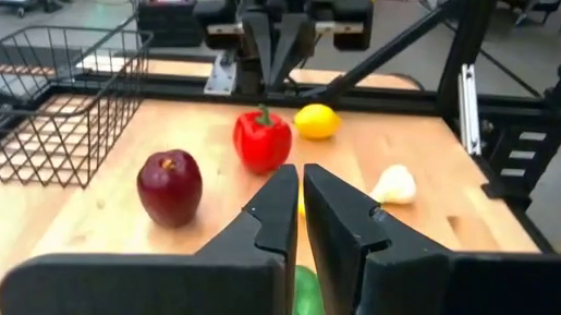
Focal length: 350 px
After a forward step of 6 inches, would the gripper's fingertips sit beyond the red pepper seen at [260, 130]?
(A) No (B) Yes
(A)
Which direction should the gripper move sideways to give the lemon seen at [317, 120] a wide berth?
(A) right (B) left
(B)
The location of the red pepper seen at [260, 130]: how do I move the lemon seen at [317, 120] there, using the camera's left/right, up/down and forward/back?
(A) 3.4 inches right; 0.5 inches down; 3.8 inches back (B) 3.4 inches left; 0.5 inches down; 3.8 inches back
(B)
